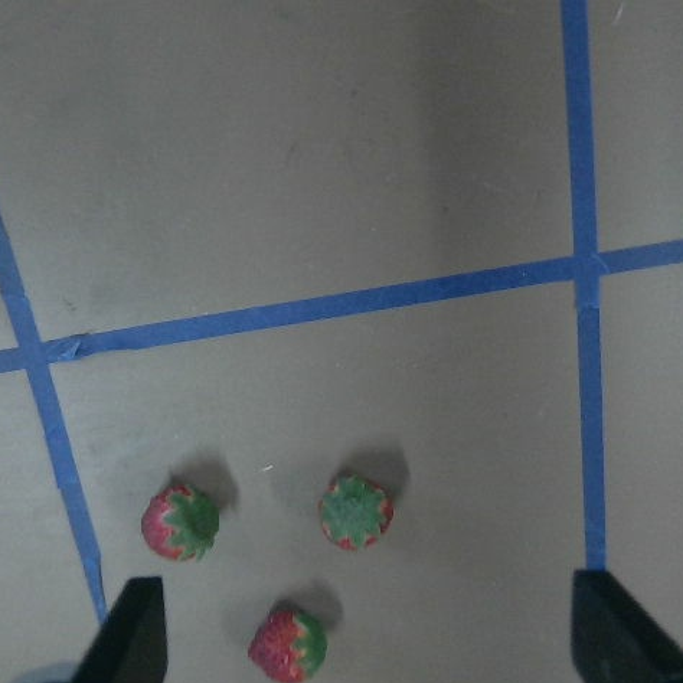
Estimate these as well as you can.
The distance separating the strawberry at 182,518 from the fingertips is 0.137 meters.
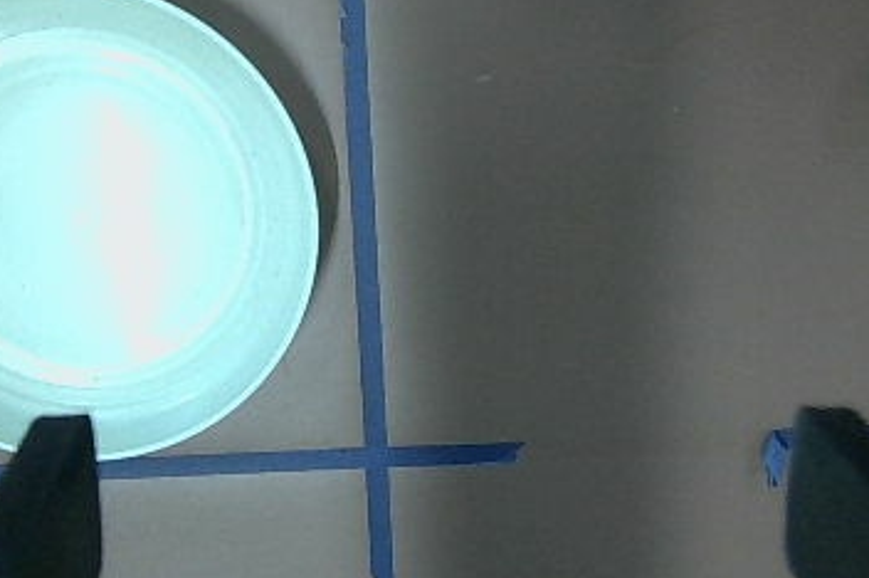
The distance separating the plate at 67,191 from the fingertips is 0.333 meters.
